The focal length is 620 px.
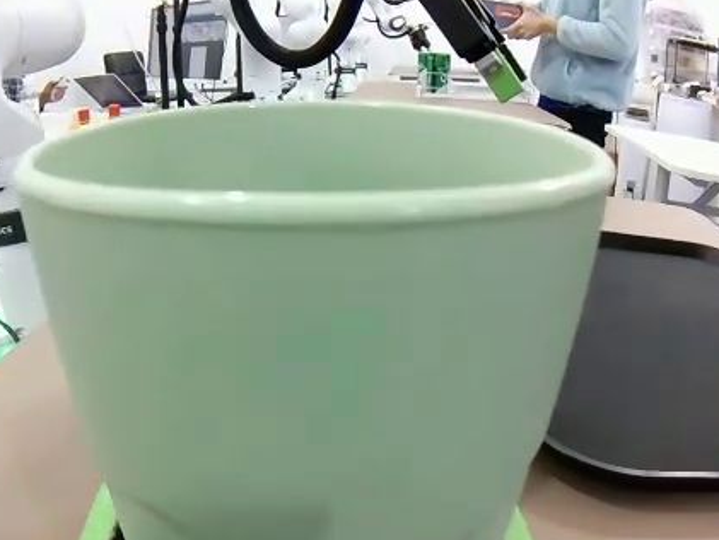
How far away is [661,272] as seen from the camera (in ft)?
1.583

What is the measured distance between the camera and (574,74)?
5.884 ft

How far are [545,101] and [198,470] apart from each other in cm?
204.1

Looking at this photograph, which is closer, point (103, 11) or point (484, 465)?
point (484, 465)

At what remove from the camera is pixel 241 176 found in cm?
11.9

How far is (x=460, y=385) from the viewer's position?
0.063m

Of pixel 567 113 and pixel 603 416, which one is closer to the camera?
pixel 603 416

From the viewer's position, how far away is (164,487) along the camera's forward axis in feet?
0.224

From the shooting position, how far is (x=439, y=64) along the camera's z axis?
75.70 inches

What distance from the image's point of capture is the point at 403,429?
0.063 m

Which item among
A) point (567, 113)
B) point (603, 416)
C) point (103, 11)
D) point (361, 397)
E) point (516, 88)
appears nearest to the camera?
point (361, 397)

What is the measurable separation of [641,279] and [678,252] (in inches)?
3.84

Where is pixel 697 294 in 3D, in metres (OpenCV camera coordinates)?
(0.271, 0.015, 0.443)

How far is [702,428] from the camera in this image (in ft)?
0.913

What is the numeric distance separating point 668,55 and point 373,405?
16.444 ft

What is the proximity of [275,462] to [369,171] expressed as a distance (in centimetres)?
7.1

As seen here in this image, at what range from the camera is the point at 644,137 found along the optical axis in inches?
52.87

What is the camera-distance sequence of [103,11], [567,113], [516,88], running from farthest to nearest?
[103,11] > [567,113] > [516,88]

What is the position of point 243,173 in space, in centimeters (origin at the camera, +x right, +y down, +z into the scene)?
(-2.3, -1.9, 11.9)

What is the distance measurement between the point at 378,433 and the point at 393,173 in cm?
6.8

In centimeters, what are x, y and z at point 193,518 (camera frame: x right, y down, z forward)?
(-2.0, 3.0, 6.9)

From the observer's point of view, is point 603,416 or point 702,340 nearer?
point 603,416

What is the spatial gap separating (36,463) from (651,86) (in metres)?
4.788
